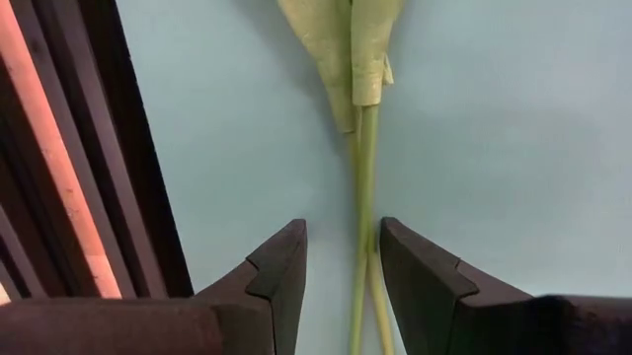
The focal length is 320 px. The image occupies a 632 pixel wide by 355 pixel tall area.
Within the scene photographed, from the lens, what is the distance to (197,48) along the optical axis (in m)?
0.095

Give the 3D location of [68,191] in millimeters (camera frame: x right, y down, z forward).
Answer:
(-99, 5, 126)

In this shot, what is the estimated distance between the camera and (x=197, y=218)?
0.121 m

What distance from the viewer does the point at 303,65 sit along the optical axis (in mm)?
92

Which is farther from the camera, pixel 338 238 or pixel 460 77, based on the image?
pixel 338 238

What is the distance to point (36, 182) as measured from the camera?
0.127 m

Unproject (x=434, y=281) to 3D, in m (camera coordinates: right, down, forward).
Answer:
(0.025, 0.021, 0.068)

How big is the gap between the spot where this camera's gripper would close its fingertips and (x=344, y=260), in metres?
0.013

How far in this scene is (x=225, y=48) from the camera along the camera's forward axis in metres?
0.094

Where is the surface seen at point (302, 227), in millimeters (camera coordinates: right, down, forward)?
(-5, 14, 97)

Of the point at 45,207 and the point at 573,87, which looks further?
the point at 45,207

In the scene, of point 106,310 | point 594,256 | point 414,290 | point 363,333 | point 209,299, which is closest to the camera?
point 106,310

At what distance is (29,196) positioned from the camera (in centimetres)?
13.0

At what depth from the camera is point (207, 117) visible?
10.3 centimetres

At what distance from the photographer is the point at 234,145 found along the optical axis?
0.347 feet

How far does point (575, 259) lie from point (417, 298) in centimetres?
6.5

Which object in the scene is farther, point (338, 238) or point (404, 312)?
point (338, 238)

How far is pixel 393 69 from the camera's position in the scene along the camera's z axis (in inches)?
3.49

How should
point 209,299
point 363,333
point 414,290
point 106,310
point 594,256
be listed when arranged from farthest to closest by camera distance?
point 363,333
point 594,256
point 414,290
point 209,299
point 106,310

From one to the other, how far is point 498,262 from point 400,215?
0.037 m

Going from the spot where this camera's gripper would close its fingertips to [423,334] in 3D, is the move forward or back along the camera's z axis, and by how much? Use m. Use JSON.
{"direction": "back", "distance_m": 0.036}

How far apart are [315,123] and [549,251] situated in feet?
0.283

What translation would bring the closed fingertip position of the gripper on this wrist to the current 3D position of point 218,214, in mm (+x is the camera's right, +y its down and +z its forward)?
(-47, -6, 9)

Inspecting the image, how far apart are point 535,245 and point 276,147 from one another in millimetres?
90

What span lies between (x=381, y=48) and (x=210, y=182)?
2.83 inches

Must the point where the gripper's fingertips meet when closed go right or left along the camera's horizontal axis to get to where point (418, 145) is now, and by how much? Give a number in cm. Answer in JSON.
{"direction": "right", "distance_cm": 2.0}
